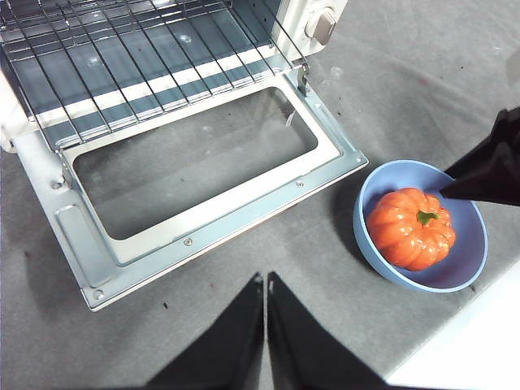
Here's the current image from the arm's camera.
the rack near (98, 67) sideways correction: 17.1 centimetres to the left
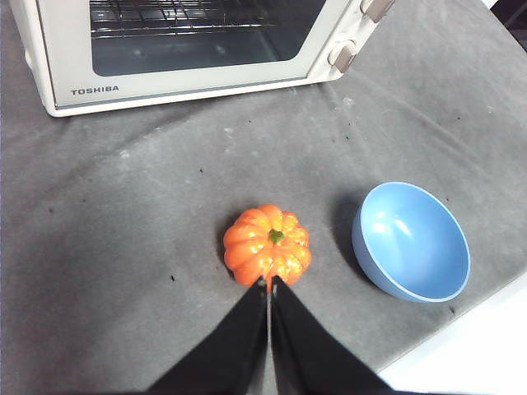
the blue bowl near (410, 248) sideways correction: 16.9 centimetres to the right
